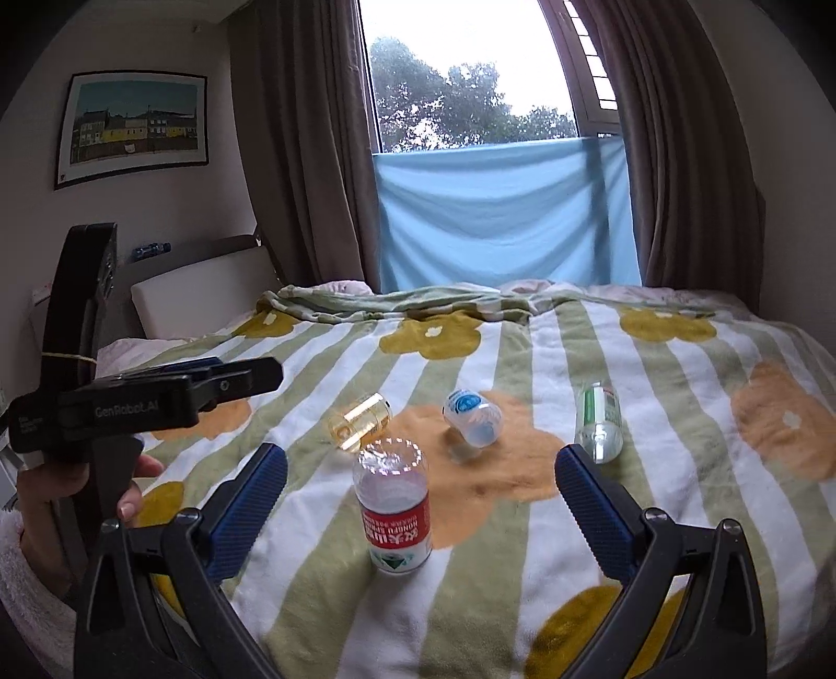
Question: Toward the green-labelled cup @ <599, 421>: must the blue-and-white cup @ <473, 418> shift left or right in the frame?
Answer: right

Question: quick depth q: does the red-labelled cup @ <393, 510> need to go farther from the cam or closer to the cam to get to the blue cloth @ <507, 214>?
Answer: farther

Question: To place the blue-and-white cup @ <473, 418> at the headboard @ <204, 290>, would a person move it down or up in the picture?
Answer: up

Question: If a person carried the green-labelled cup @ <599, 421> to the headboard @ <204, 290>, would they be moving it farther from the camera or closer to the camera?
Answer: farther

Question: As seen in the frame, should the red-labelled cup @ <393, 510> be carried up or down to reach the blue cloth @ <507, 214>?
Answer: up

